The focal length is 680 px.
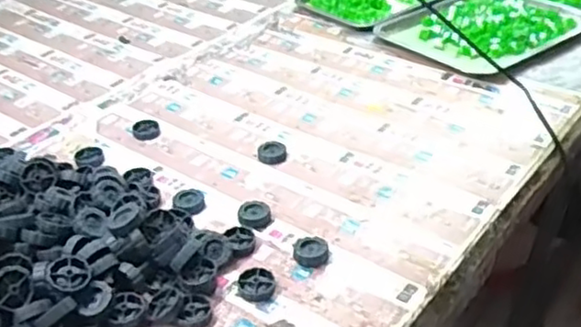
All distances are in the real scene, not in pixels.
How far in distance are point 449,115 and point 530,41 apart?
286 mm

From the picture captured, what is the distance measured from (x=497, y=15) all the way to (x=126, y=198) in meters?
0.82

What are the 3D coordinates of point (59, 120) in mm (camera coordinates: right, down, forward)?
(-368, -68, 1068)

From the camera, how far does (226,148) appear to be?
3.155ft

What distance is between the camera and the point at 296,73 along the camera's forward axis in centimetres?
115.3

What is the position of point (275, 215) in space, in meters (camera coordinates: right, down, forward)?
(-0.018, 0.063, 0.828)

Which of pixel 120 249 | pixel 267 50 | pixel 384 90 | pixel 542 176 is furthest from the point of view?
pixel 267 50

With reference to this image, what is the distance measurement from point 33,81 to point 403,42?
2.169 feet

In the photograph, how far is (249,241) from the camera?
2.563 feet

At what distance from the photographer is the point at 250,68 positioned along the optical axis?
1.16 meters

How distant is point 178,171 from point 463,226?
15.10 inches

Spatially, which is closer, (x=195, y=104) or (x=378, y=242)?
(x=378, y=242)

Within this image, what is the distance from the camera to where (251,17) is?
138.3cm

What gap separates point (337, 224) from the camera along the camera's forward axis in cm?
81.4

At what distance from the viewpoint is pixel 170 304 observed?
2.270ft

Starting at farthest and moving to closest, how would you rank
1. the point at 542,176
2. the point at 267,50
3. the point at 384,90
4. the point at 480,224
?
the point at 267,50 > the point at 384,90 > the point at 542,176 > the point at 480,224

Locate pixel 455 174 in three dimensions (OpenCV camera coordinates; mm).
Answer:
(214, 15, 884)

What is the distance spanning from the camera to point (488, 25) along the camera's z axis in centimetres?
123.3

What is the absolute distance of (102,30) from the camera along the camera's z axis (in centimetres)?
137.1

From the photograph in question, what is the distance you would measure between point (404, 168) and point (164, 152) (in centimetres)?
33.7

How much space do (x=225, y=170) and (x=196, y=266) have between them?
0.22 m

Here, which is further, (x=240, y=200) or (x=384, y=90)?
(x=384, y=90)
